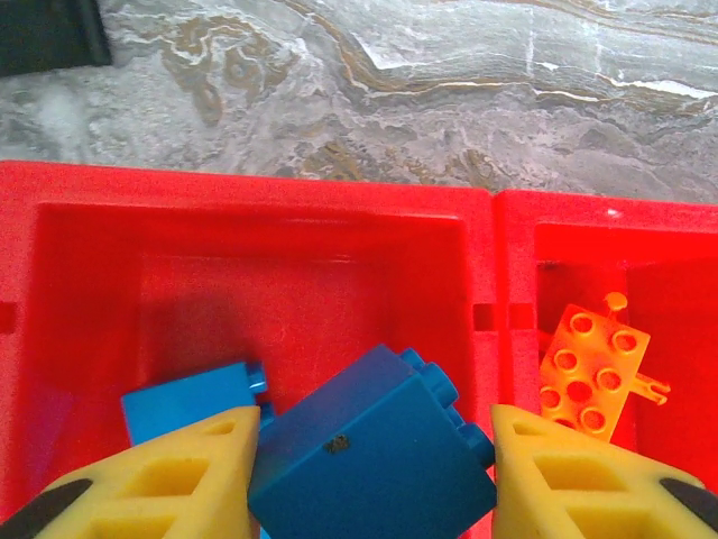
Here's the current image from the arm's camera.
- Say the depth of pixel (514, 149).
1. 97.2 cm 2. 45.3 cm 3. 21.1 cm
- 3
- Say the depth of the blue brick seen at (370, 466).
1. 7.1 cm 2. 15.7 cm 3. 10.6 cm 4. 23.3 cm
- 1
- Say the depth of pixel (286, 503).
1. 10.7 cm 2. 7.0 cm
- 2
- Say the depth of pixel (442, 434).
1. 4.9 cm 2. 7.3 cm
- 2
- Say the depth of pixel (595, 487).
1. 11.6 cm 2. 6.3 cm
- 2
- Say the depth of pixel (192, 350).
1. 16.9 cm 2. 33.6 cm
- 1
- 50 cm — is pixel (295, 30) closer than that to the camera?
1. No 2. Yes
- 2
